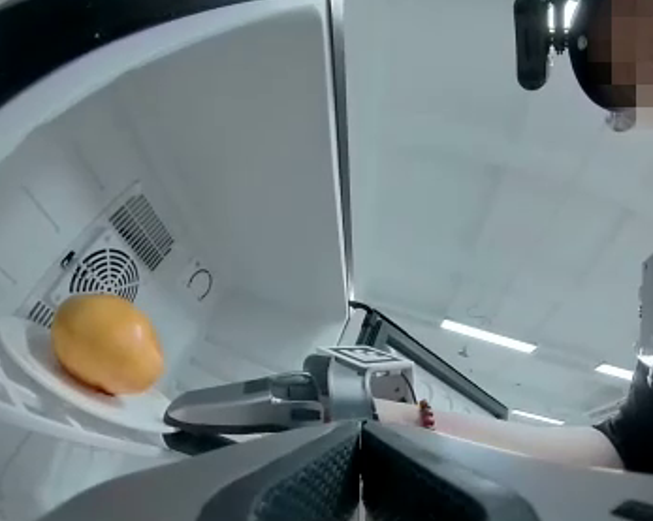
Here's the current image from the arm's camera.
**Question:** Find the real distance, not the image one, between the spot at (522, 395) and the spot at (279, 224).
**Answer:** 7.00 m.

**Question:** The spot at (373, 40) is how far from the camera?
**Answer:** 2.11 m.

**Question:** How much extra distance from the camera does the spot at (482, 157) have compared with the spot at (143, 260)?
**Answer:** 2.16 m.

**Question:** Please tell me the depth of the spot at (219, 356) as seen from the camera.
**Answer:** 0.39 m.

